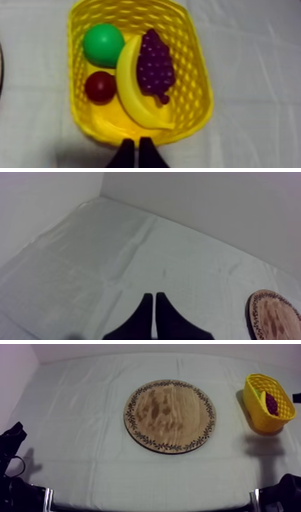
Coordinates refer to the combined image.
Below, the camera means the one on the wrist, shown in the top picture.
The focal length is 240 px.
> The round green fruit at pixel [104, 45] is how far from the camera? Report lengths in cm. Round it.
33 cm from the camera.
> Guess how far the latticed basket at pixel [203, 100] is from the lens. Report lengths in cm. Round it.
Its depth is about 31 cm.
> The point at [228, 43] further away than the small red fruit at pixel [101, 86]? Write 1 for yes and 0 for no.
1
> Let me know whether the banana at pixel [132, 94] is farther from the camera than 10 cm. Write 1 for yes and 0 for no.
1
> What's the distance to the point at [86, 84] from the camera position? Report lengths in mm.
I'd say 325 mm.
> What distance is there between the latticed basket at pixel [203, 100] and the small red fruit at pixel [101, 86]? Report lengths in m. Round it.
About 0.14 m.
